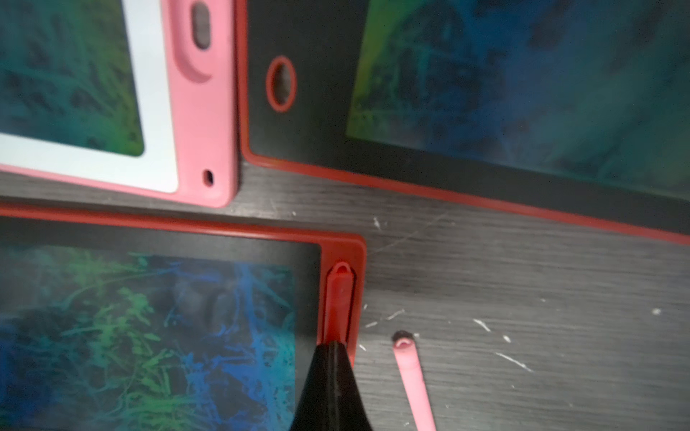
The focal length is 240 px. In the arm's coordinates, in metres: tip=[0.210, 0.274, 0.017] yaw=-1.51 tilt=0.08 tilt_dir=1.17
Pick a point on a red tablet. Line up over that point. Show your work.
Red tablet: at (166, 320)
Going straight down, the gripper lands at: (338, 352)
Offset right in the picture ≈ -0.066 m
Offset up in the picture ≈ 0.013 m
Picture right, in the arm's axes = (cos(yaw), sin(yaw)) = (cos(-1.51), sin(-1.51)) = (0.061, -0.998)
Picture up, in the arm's axes = (-sin(yaw), cos(yaw)) = (0.998, 0.061)
Move = offset right × picture right + offset up × picture up = -0.066 × (0.061, -0.998) + 0.013 × (0.998, 0.061) = (0.009, 0.067) m
Goal = tip + move = (0.210, 0.274) + (0.009, 0.067) = (0.219, 0.341) m
Length of the move = √(0.009² + 0.067²) = 0.068 m
Lined up before the move (within 0.02 m)? 0.068 ≥ 0.02, so no
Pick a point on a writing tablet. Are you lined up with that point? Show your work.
Writing tablet: at (518, 106)
Going straight down, the gripper lands at: (338, 352)
Offset right in the picture ≈ 0.044 m
Offset up in the picture ≈ 0.084 m
Picture right, in the arm's axes = (cos(yaw), sin(yaw)) = (cos(-1.51), sin(-1.51)) = (0.061, -0.998)
Picture up, in the arm's axes = (-sin(yaw), cos(yaw)) = (0.998, 0.061)
Move = offset right × picture right + offset up × picture up = 0.044 × (0.061, -0.998) + 0.084 × (0.998, 0.061) = (0.087, -0.039) m
Goal = tip + move = (0.210, 0.274) + (0.087, -0.039) = (0.297, 0.235) m
Length of the move = √(0.087² + (-0.039)²) = 0.095 m
Lined up (within 0.02 m)? 0.095 ≥ 0.02, so no
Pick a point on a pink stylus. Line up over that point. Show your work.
Pink stylus: at (403, 344)
Going straight down, the gripper lands at: (338, 352)
Offset right in the picture ≈ 0.026 m
Offset up in the picture ≈ 0.001 m
Picture right, in the arm's axes = (cos(yaw), sin(yaw)) = (cos(-1.51), sin(-1.51)) = (0.061, -0.998)
Picture up, in the arm's axes = (-sin(yaw), cos(yaw)) = (0.998, 0.061)
Move = offset right × picture right + offset up × picture up = 0.026 × (0.061, -0.998) + 0.001 × (0.998, 0.061) = (0.003, -0.026) m
Goal = tip + move = (0.210, 0.274) + (0.003, -0.026) = (0.213, 0.248) m
Length of the move = √(0.003² + (-0.026)²) = 0.026 m
Lined up before the move (within 0.02 m)? 0.026 ≥ 0.02, so no
